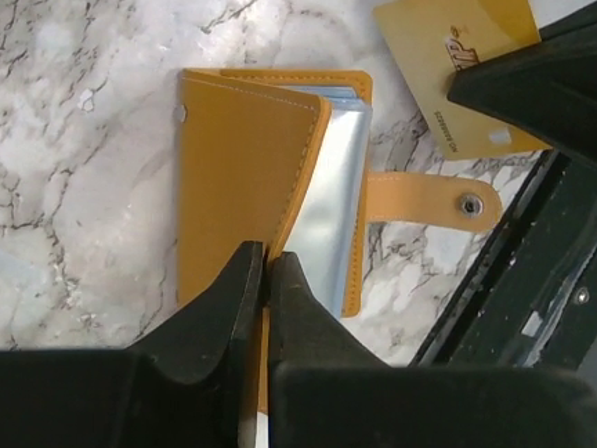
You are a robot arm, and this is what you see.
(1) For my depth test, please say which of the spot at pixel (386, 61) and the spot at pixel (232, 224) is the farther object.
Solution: Probably the spot at pixel (386, 61).
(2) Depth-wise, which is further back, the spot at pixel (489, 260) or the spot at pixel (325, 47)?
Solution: The spot at pixel (489, 260).
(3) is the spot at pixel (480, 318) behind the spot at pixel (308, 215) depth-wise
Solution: Yes.
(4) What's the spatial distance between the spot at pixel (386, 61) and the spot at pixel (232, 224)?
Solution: About 0.12 meters.
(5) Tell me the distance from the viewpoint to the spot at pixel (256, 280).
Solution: About 0.12 meters.
